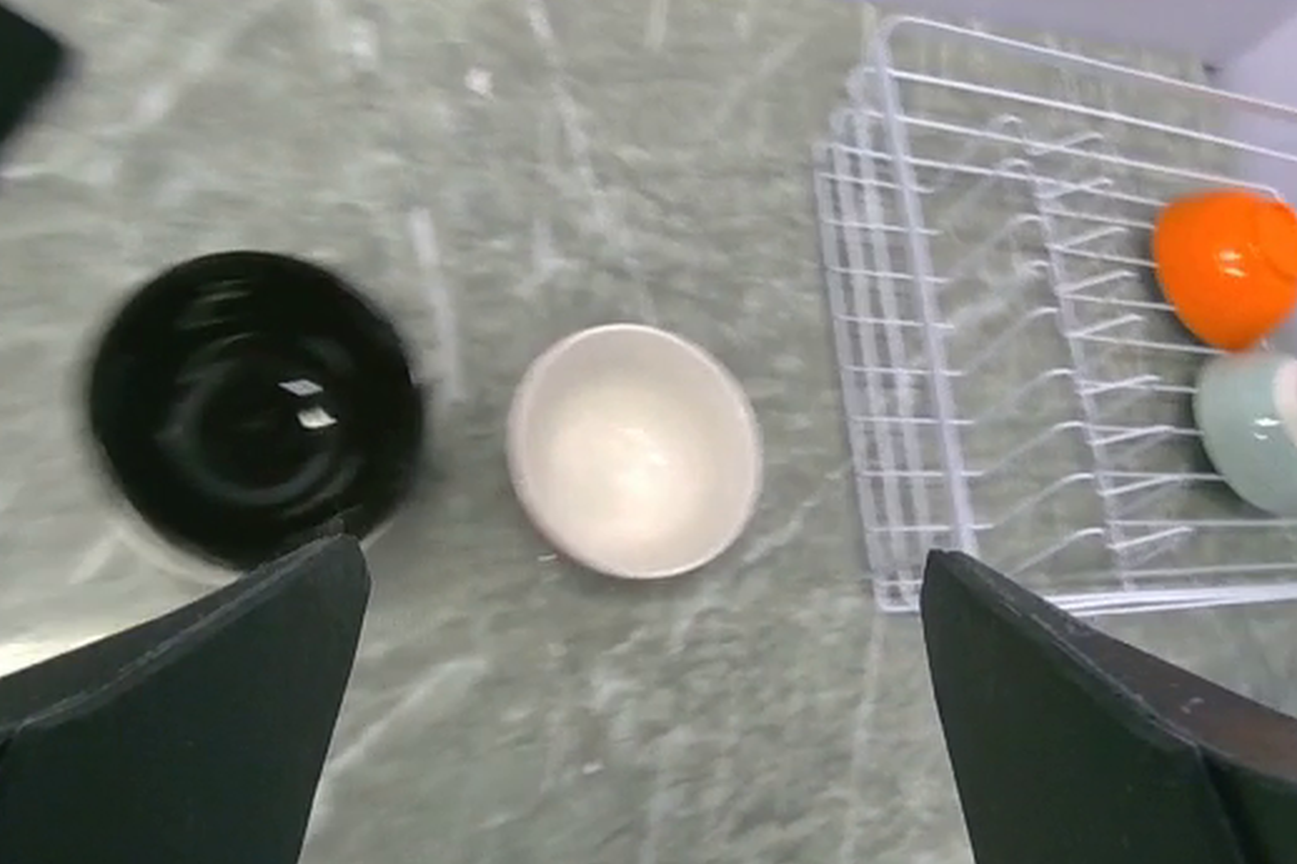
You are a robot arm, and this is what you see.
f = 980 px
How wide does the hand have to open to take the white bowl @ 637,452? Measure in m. 0.117
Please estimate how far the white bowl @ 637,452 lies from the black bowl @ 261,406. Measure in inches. 7.1
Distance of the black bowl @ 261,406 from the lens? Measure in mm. 371
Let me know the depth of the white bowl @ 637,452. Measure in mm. 486
